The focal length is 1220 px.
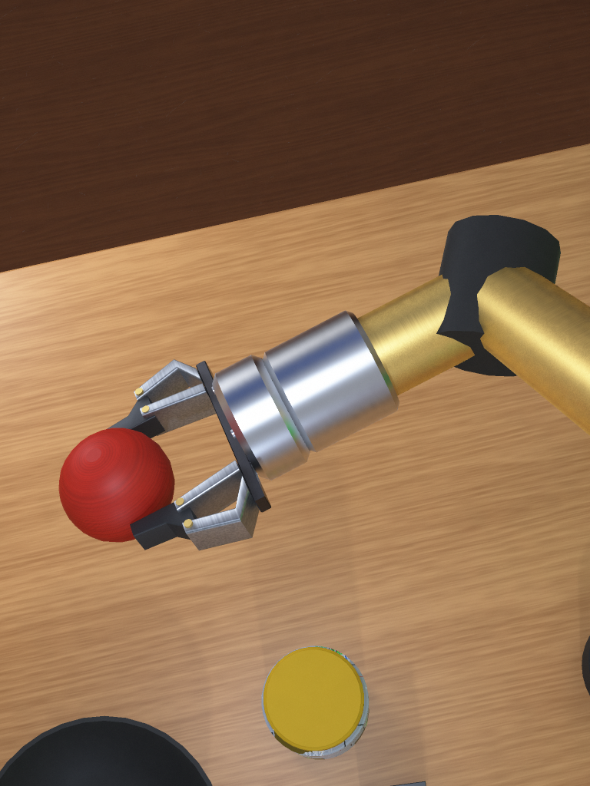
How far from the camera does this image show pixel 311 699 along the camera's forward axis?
73.3cm

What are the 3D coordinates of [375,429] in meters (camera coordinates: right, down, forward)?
(0.058, 0.026, 0.883)

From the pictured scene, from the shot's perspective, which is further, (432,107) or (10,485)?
(432,107)

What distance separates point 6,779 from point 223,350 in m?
0.335

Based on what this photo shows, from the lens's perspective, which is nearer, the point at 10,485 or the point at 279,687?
the point at 279,687

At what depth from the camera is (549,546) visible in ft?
2.785

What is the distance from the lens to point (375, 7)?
2065 mm

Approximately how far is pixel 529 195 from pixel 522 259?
0.331 metres

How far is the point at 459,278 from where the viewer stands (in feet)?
2.049

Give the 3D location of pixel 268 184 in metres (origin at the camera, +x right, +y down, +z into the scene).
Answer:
(-0.043, -0.338, 1.971)

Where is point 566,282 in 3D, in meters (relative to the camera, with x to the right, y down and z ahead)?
(0.203, -0.083, 0.910)

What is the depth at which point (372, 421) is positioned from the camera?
63.9cm

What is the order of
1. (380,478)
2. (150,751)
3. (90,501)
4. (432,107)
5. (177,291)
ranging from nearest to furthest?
(90,501)
(150,751)
(380,478)
(177,291)
(432,107)

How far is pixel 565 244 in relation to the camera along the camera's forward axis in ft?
3.018

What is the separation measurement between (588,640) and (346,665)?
0.182 metres

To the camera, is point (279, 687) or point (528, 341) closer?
point (528, 341)

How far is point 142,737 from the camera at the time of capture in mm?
790

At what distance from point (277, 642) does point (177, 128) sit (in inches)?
52.60

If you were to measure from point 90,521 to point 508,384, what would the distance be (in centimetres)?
37.9

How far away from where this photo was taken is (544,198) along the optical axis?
93.3 cm

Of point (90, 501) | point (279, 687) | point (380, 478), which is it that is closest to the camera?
point (90, 501)

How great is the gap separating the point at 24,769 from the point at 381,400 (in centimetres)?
36.4

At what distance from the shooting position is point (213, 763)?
81.7 centimetres
